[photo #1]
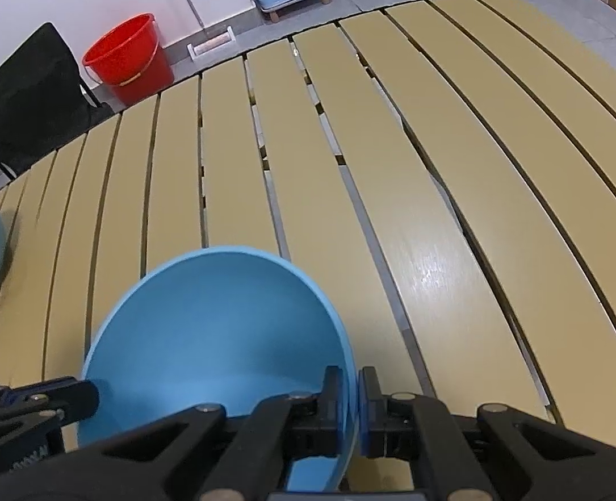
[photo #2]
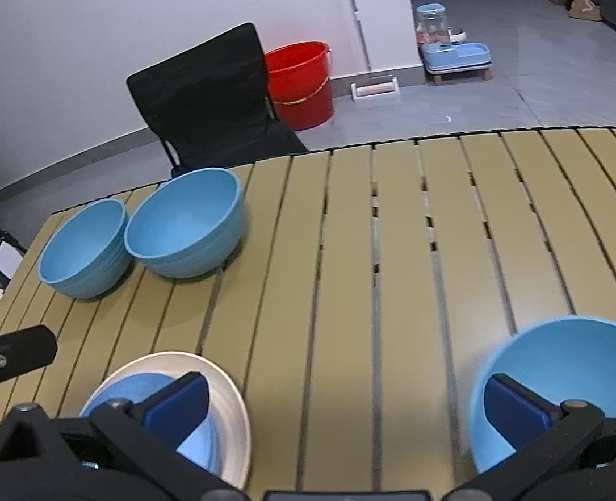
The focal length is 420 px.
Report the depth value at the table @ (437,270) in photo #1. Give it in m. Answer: 0.248
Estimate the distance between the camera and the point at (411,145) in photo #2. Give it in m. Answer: 0.548
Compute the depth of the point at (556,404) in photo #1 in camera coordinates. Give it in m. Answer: 0.182
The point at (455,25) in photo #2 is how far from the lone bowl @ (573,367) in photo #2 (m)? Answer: 2.597
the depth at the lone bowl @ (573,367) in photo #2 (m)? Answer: 0.246
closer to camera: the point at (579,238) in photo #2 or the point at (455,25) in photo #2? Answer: point at (579,238) in photo #2
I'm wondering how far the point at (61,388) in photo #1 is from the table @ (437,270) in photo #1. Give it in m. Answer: 0.217
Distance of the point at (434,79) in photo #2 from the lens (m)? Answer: 1.720
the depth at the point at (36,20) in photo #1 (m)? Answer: 1.295
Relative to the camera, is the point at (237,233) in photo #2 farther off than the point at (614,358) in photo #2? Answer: Yes.
